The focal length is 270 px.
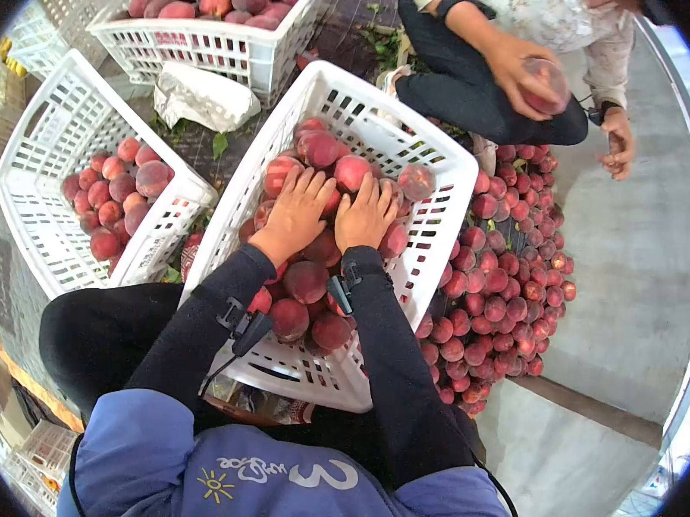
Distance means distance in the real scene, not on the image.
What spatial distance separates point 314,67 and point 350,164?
0.631 ft

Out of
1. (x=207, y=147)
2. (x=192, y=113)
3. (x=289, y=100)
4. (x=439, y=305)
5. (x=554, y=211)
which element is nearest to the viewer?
(x=289, y=100)

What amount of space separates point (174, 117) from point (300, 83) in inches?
14.63

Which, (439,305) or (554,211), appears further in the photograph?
(554,211)

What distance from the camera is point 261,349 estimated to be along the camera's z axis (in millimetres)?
455

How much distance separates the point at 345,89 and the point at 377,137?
0.468 feet

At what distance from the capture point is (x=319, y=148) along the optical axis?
44.0cm

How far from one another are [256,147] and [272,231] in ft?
0.396

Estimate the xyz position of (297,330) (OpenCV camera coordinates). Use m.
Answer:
(-0.084, 0.129, 0.457)

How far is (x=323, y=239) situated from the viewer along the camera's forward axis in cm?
46.9

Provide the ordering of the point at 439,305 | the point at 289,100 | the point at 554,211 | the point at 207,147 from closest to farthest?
1. the point at 289,100
2. the point at 207,147
3. the point at 439,305
4. the point at 554,211

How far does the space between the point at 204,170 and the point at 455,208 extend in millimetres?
572

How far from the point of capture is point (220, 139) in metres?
0.564

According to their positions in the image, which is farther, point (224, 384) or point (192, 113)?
point (224, 384)

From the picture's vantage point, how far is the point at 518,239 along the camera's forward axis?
35.42 inches

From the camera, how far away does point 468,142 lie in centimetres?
78.9

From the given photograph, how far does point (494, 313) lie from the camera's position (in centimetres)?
73.1

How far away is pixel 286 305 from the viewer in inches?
17.61

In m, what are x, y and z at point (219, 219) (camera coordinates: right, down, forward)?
(-0.165, -0.051, 0.319)

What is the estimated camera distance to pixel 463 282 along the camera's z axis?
74.2 cm

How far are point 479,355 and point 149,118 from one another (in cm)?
121.2

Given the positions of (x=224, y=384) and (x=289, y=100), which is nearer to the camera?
(x=289, y=100)

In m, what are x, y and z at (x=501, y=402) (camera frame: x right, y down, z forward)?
(0.610, 0.559, 0.785)
